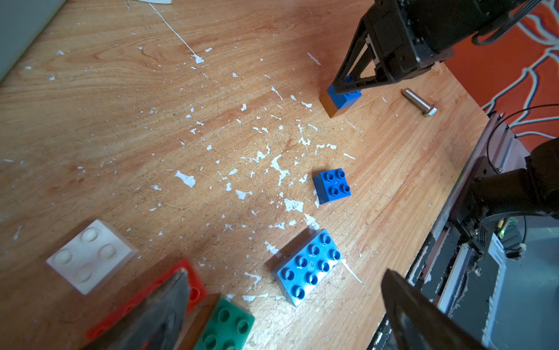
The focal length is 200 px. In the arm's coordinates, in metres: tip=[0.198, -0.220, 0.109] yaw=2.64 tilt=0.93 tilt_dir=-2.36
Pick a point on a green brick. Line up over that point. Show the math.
Green brick: at (228, 328)
Spot straight below the gripper: (245, 270)
Error right in the image ≈ -0.013 m
Error up in the image ≈ -0.035 m
Image right, in the arm's axes = (cos(yaw), sin(yaw)) = (cos(2.64), sin(2.64)) = (-0.877, 0.481)
Image up, in the arm's axes = (-sin(yaw), cos(yaw)) = (-0.481, -0.877)
Move = error right × image right + error up × image up = -0.013 × (-0.877, 0.481) + (-0.035) × (-0.481, -0.877) = (0.028, 0.024) m
New position = tip + move = (0.198, -0.220) + (0.028, 0.024) = (0.226, -0.196) m
Length of the move = √(0.028² + 0.024²) = 0.037 m
Lined up already (within 0.02 m)? 0.037 ≥ 0.02, so no
